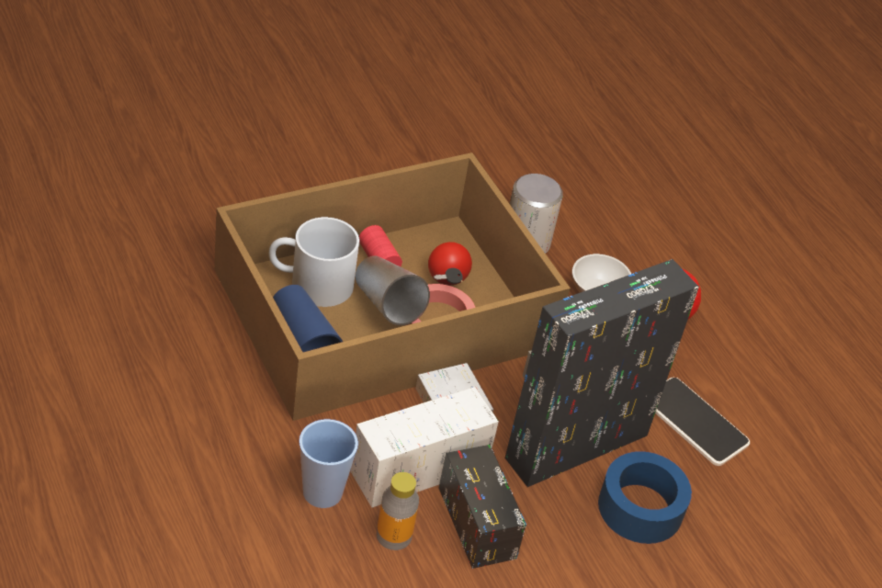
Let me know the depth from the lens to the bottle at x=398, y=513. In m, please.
1.84
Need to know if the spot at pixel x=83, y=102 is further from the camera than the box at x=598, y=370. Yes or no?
yes
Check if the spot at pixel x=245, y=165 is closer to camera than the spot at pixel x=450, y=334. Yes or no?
no
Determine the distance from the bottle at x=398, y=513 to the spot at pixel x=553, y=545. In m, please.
0.22
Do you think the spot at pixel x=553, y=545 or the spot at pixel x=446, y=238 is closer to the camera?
spot at pixel x=553, y=545
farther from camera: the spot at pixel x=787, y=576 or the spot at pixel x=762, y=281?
spot at pixel x=762, y=281
